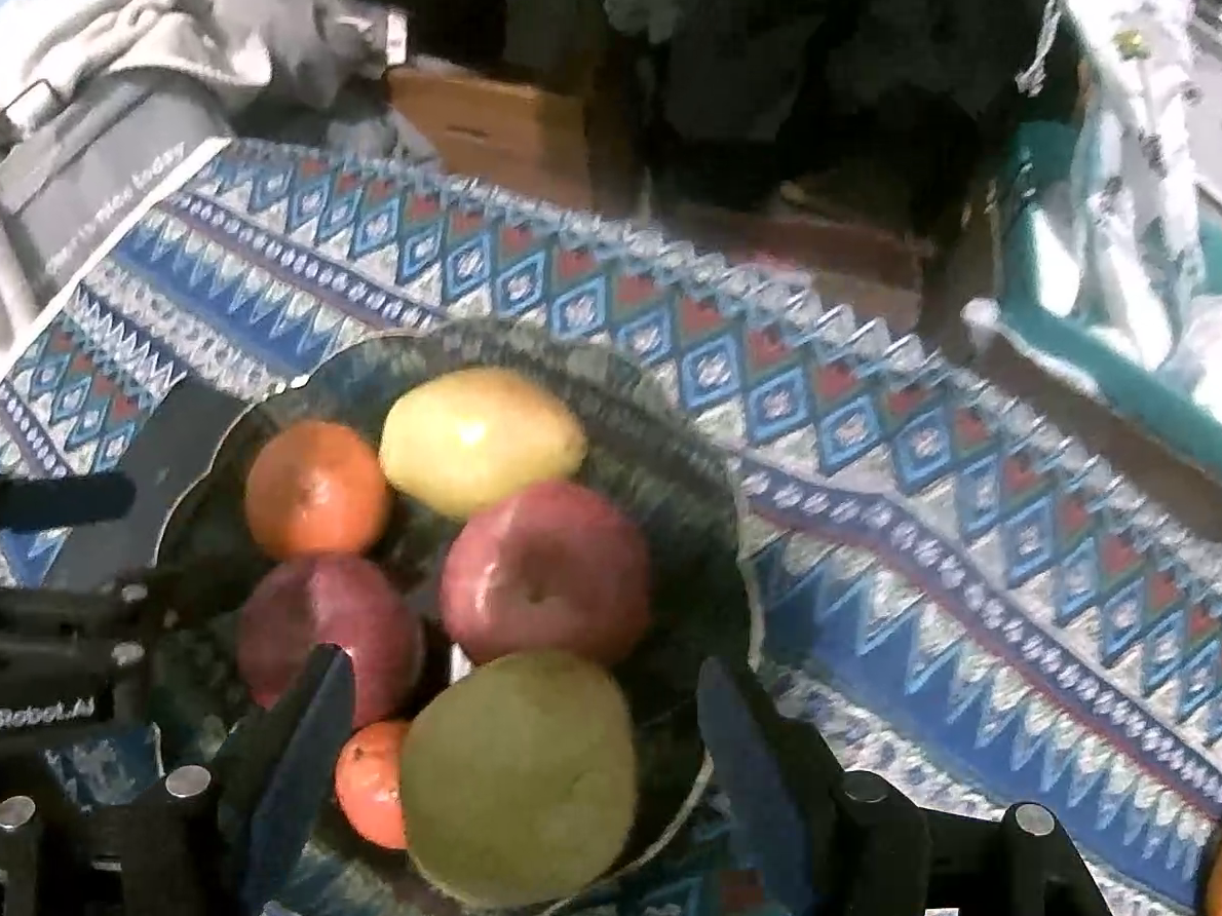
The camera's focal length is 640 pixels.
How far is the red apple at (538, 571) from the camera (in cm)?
20.8
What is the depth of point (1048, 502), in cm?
20.9
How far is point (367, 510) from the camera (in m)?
0.249
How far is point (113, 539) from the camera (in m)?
0.296
